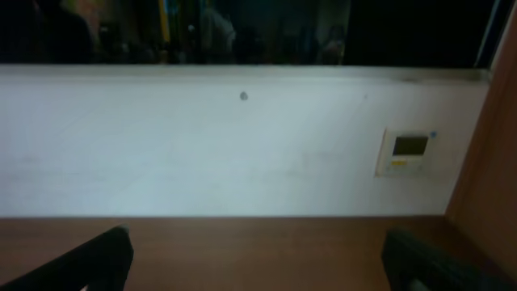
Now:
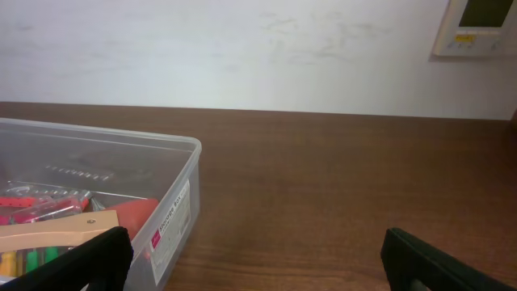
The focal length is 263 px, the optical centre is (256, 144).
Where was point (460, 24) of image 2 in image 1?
[393, 154]
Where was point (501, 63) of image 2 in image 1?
[427, 178]
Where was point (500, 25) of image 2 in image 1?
[422, 153]
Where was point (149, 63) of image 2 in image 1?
[145, 183]
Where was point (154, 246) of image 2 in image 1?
out of view
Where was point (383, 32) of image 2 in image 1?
[337, 158]
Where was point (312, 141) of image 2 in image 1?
[285, 254]
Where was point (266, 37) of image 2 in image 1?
[245, 163]
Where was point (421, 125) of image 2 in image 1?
[373, 227]
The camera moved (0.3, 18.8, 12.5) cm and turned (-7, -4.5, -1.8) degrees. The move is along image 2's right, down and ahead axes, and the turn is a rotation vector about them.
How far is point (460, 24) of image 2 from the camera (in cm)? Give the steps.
In image 1: (393, 154)
Lens distortion: small
Without the rotation = (393, 154) rotated by (7, 4.5, 1.8) degrees = (421, 126)
Shift in y = 126 - 24 = 102 px
Pixels from centre = 126 - 144 = -18 px
Depth = (focal length * move down - pixels from centre * move ahead) / shift = (263 * 18.8 - (-18) * 12.5) / 102 = (4944.4 - (-225)) / 102 = 5169.4 / 102 = 50.7 cm
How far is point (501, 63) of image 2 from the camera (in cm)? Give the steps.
In image 1: (427, 178)
Lens distortion: small
Without the rotation = (427, 178) rotated by (7, 4.5, 1.8) degrees = (455, 153)
Shift in y = 153 - 63 = 90 px
Pixels from centre = 153 - 144 = 9 px
Depth = (focal length * move down - pixels from centre * move ahead) / shift = (263 * 18.8 - 9 * 12.5) / 90 = (4944.4 - 112.5) / 90 = 4831.9 / 90 = 53.7 cm
